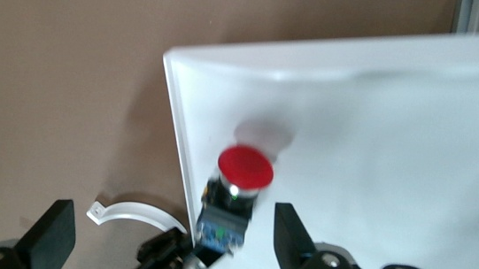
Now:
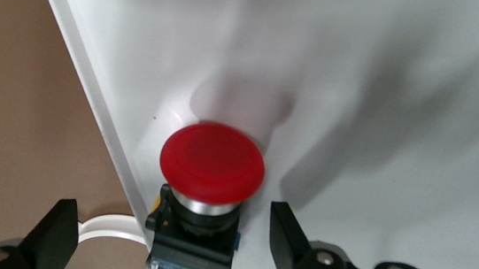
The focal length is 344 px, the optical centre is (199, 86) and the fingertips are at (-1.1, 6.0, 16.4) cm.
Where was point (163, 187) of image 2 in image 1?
[210, 179]
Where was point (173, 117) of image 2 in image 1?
[222, 139]
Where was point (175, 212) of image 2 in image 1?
[220, 193]
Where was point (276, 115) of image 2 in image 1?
[282, 145]
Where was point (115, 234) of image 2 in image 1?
[135, 218]
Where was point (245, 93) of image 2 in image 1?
[266, 130]
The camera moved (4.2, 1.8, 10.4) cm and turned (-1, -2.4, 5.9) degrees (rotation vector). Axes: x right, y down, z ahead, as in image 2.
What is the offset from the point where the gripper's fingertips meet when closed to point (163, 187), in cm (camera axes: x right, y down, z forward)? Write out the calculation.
Match in image 1: (210, 179)
Lens distortion: small
Corrected for the turn = (210, 179) rotated by (1, 2.4, -5.9) degrees = (234, 170)
Disparity in x = 234 − 163 = 71 px
Pixels from centre = 234 − 199 = 35 px
Depth = (focal length × move right − pixels from centre × move ahead) / disparity = (344 × 4.2 − 35 × 10.4) / 71 = (1444.8 − 364) / 71 = 1080.8 / 71 = 15.2 cm
Right of the camera = (x − centre x) × depth / focal length = (163 − 199) × 15.2 / 344 = -1.6 cm
Down from the camera = (y − centre y) × depth / focal length = (187 − 86) × 15.2 / 344 = 4.5 cm
Offset = (right, down, depth) − fingertips = (-1.6, 4.5, 15.2) − (-1.1, 6.0, 16.4) = (-0.5, -1.5, -1.2) cm
Between the fingers? maybe
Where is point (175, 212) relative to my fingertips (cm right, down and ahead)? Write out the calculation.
Match in image 1: (220, 193)
Lens distortion: small
Corrected for the turn = (220, 193) rotated by (1, 2.4, -5.9) degrees = (245, 183)
Disparity in x = 245 − 175 = 70 px
Pixels from centre = 245 − 199 = 46 px
Depth = (focal length × move right − pixels from centre × move ahead) / disparity = (344 × 4.2 − 46 × 10.4) / 70 = (1444.8 − 478.4) / 70 = 966.4 / 70 = 13.8 cm
Right of the camera = (x − centre x) × depth / focal length = (175 − 199) × 13.8 / 344 = -1.0 cm
Down from the camera = (y − centre y) × depth / focal length = (212 − 86) × 13.8 / 344 = 5.1 cm
Offset = (right, down, depth) − fingertips = (-1.0, 5.1, 13.8) − (-1.1, 6.0, 16.4) = (0.1, -0.9, -2.6) cm
Between the fingers? maybe
